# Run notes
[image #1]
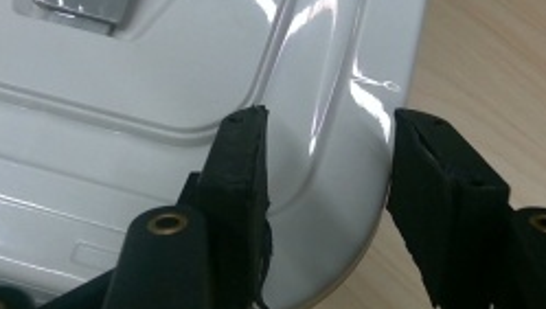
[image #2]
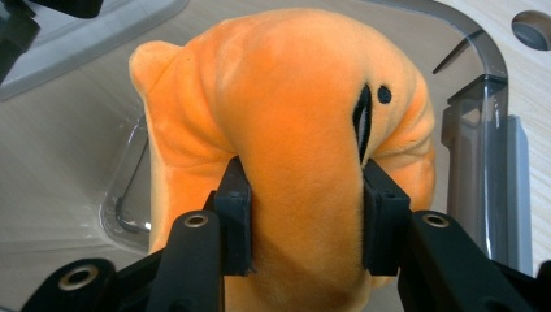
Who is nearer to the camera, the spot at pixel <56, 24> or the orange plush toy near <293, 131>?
orange plush toy near <293, 131>
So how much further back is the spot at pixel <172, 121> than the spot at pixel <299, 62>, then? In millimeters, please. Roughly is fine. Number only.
31
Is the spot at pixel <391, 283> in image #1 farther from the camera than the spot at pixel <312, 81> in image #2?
Yes
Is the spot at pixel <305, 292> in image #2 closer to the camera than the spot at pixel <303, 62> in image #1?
Yes
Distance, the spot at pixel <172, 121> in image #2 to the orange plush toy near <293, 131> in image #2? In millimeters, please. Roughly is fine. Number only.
52
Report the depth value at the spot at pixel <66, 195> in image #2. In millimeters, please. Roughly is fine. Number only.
229
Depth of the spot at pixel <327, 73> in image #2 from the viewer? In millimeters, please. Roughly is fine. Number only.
70
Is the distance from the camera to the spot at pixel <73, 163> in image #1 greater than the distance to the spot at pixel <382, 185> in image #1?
Yes
